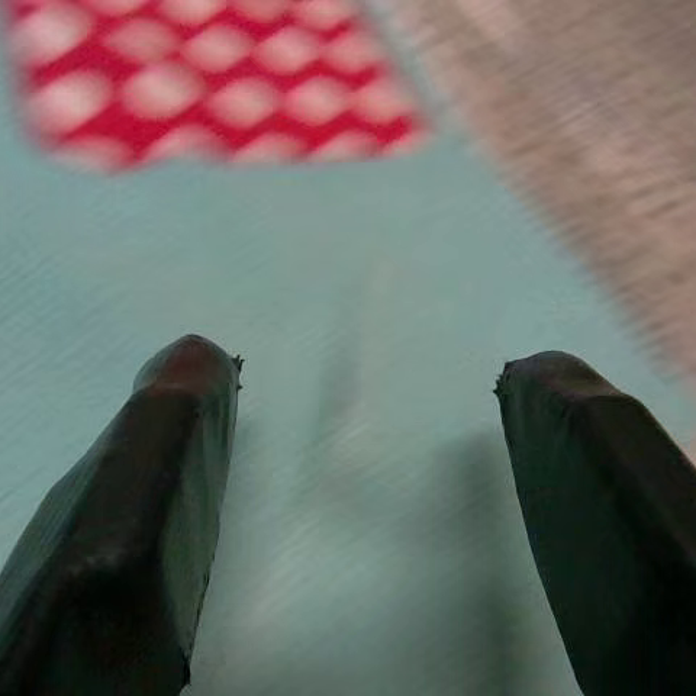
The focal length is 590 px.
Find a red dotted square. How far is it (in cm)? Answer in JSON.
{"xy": [205, 71], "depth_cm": 17.3}
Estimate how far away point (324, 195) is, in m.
0.157
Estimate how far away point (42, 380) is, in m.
0.105
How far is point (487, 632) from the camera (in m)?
0.100
